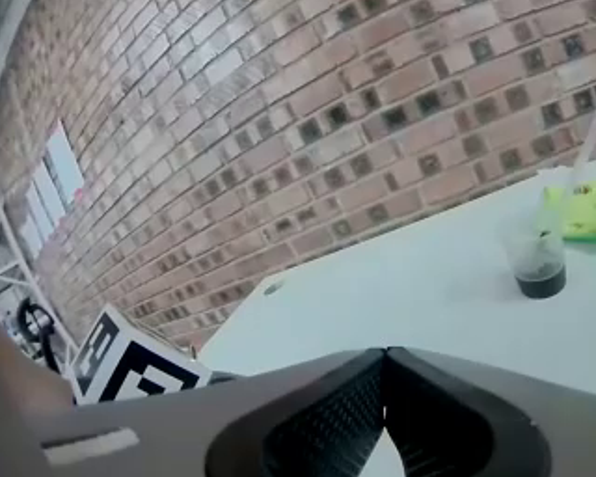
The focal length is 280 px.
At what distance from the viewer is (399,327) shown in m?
0.312

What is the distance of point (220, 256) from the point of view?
33.59 inches

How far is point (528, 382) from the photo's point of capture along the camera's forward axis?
2.47 inches

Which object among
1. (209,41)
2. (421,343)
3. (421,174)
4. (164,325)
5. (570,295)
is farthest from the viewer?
(164,325)

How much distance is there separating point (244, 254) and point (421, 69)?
25.17 inches

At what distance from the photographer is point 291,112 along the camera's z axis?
0.596m

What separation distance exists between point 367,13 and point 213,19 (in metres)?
0.380

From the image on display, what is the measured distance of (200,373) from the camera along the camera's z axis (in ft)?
0.633

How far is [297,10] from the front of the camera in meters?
0.500

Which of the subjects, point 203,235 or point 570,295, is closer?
point 570,295

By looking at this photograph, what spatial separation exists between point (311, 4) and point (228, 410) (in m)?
0.668

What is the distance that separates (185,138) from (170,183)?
0.149 meters

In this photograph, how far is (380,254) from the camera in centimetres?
52.2

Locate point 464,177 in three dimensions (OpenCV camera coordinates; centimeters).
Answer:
(33.6, -12.3, 49.6)

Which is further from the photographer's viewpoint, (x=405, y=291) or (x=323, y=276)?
(x=323, y=276)

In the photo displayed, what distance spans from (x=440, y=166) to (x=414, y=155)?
60mm

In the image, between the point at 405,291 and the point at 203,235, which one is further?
the point at 203,235

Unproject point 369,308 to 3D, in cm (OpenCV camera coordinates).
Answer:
(9.7, 10.0, 38.4)

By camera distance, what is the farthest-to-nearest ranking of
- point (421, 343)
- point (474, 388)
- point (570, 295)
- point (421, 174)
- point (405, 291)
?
point (421, 174)
point (405, 291)
point (421, 343)
point (570, 295)
point (474, 388)

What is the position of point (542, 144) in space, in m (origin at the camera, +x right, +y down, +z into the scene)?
(0.476, -0.185, 0.398)

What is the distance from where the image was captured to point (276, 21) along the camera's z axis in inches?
20.75

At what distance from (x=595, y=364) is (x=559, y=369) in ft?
0.090

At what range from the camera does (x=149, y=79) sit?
0.723 m
